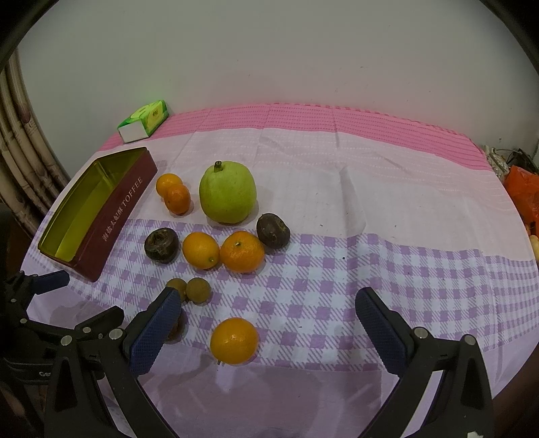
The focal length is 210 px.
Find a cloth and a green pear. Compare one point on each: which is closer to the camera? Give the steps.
Cloth: at (395, 206), depth ≈ 23.3 cm
Green pear: at (227, 189), depth ≈ 19.9 cm
Comparison: 19.9 < 23.3
Closer to the camera: green pear
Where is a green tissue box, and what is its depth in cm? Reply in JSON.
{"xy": [147, 119], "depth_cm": 40.2}
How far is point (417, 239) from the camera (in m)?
0.201
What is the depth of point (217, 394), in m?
0.130
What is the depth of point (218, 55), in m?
0.354
